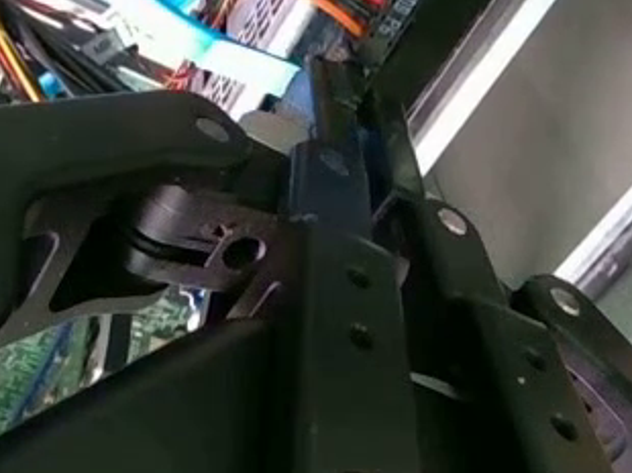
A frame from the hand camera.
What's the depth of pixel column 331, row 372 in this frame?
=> Approximately 7.8cm.
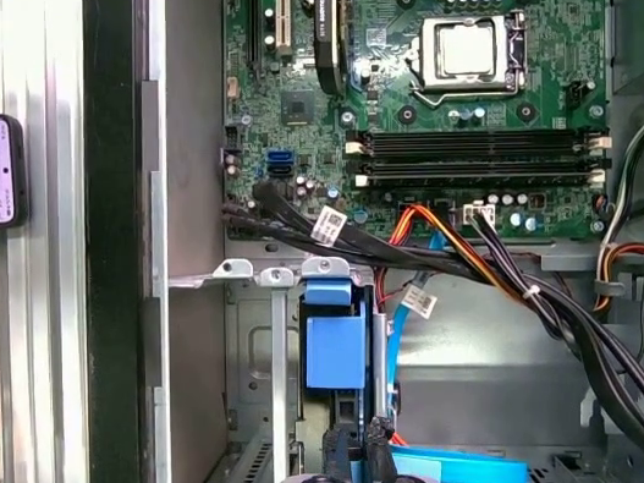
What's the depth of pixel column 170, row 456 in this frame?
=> Approximately 16.9cm.
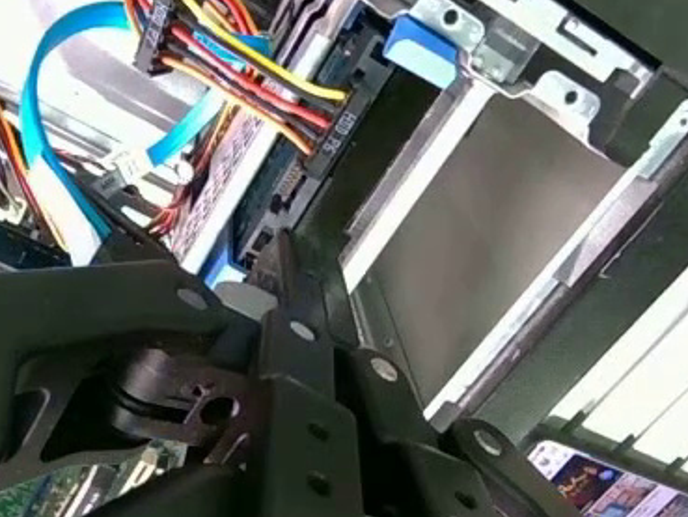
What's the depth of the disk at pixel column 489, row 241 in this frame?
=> Approximately 27.0cm.
